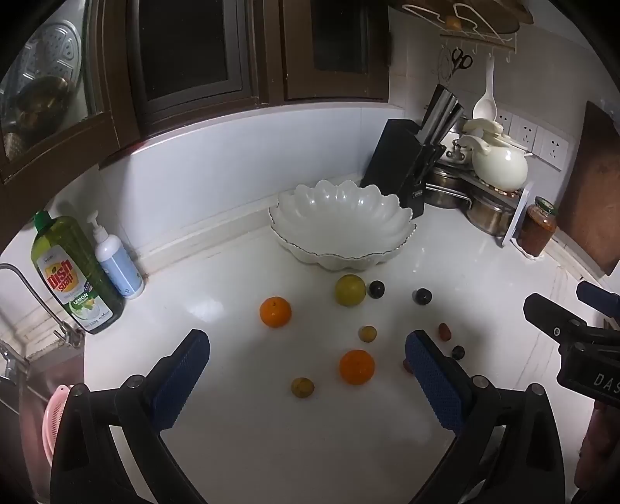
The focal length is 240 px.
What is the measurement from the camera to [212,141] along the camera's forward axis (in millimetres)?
378

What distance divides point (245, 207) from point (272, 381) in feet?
1.193

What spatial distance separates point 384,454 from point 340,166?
0.608 metres

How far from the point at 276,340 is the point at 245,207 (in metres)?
0.304

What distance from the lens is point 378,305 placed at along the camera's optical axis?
0.365 metres

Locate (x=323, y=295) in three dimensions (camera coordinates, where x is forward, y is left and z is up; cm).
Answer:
(38.7, -2.6, -5.2)

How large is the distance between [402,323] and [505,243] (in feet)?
1.270

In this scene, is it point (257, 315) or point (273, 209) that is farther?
point (273, 209)

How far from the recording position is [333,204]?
0.549 meters

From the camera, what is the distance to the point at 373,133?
56.7cm

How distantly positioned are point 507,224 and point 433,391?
0.636m

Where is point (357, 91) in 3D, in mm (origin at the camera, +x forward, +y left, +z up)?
(527, -138, 477)

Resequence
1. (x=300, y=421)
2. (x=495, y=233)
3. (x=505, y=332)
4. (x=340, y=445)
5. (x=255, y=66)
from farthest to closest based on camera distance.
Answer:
(x=495, y=233) > (x=255, y=66) > (x=505, y=332) > (x=300, y=421) > (x=340, y=445)

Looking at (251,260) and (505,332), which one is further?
(251,260)

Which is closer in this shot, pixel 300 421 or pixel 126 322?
pixel 300 421

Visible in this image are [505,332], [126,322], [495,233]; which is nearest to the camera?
[505,332]

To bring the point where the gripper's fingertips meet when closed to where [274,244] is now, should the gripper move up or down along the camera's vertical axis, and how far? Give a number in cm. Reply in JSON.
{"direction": "up", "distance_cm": 7.3}

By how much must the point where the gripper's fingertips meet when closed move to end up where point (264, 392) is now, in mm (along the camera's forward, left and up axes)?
(138, 55, -130)

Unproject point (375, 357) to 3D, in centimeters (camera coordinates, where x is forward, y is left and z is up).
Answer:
(29.9, -9.3, -12.9)

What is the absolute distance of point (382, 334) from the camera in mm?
325

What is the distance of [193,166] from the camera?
386 mm

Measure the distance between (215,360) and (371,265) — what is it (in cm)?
28.8

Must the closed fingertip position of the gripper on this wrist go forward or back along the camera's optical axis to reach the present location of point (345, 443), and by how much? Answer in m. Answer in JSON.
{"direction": "forward", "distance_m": 0.085}

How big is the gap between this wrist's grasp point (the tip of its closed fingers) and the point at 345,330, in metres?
0.222

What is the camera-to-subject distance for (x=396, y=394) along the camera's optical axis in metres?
0.256

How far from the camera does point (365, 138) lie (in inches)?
22.25

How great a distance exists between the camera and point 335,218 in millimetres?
534
